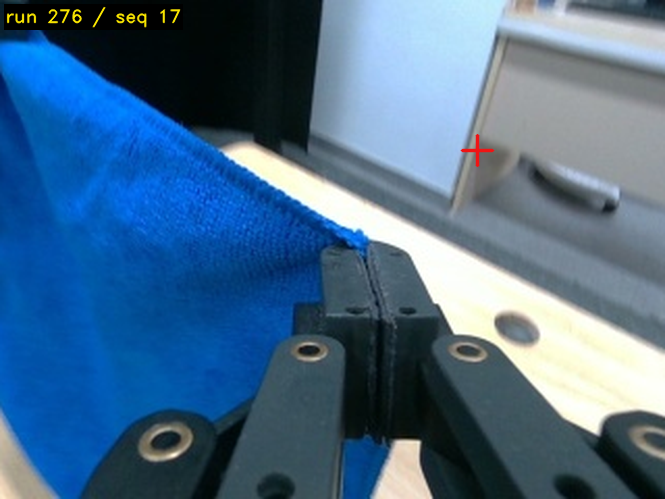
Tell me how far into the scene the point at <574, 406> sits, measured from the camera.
0.44 m.

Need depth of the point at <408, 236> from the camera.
Roughly 0.64 m from the viewpoint.

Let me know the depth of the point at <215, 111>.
1.67 m, roughly.

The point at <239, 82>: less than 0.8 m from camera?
no

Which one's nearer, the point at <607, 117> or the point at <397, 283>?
The point at <397, 283> is closest.

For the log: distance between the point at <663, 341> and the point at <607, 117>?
The distance is about 0.68 m.

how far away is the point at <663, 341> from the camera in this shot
The point at <663, 341> sits about 1.35 m away.

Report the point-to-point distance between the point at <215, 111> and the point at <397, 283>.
1.72 m

